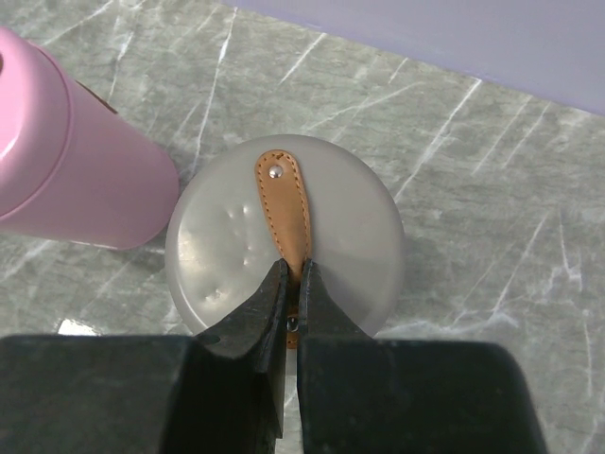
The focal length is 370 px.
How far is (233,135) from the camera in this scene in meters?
0.341

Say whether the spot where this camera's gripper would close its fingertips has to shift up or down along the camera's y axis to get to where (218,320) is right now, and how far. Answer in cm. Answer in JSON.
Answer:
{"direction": "down", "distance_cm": 2.0}

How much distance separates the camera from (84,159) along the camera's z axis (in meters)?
0.207

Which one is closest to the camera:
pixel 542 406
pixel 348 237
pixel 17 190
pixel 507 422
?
pixel 507 422

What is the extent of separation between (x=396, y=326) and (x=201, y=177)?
21.1cm

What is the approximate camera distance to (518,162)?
32.0 cm

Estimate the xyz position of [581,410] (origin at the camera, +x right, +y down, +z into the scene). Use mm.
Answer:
(211, 144, 285)

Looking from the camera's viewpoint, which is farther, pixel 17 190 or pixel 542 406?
pixel 542 406

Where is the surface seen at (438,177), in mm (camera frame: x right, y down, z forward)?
(112, -41, 322)

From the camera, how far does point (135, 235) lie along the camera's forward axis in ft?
0.994

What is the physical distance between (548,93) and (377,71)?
0.151 m

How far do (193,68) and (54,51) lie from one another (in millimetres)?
147

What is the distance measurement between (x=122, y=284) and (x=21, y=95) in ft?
0.620

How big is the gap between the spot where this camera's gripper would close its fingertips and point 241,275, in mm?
23

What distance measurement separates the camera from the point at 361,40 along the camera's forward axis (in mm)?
347

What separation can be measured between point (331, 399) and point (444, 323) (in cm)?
30.0

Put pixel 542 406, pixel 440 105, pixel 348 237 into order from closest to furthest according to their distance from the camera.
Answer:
1. pixel 348 237
2. pixel 542 406
3. pixel 440 105

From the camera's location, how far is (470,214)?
0.315 meters

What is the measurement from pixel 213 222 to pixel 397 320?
201mm

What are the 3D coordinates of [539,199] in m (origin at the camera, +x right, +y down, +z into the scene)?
(0.195, -0.022, 0.313)

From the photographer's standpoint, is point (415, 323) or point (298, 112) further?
point (298, 112)

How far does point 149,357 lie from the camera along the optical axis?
33mm

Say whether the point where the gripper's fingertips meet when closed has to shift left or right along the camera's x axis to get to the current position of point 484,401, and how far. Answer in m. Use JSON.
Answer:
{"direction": "right", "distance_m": 0.020}

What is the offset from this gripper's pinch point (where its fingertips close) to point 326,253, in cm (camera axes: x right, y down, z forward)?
(1.2, -0.7, 0.4)

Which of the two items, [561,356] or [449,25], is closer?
[561,356]

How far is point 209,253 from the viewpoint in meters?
0.155

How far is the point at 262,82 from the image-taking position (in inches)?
13.69
